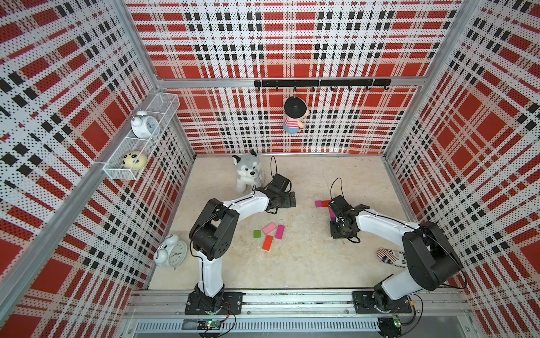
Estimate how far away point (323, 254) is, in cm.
86.6
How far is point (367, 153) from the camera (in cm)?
127.9
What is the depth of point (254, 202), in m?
0.630
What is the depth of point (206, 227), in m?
0.532
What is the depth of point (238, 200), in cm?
58.9
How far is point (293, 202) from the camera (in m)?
0.889
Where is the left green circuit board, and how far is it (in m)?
(212, 324), 0.707 m
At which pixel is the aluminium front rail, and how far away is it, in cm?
(333, 314), 73.3 cm
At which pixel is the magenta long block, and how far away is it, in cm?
(280, 231), 93.4 cm
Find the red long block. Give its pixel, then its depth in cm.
(268, 240), 90.1 cm
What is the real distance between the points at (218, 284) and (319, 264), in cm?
41.2
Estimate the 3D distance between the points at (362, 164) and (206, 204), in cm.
95.1
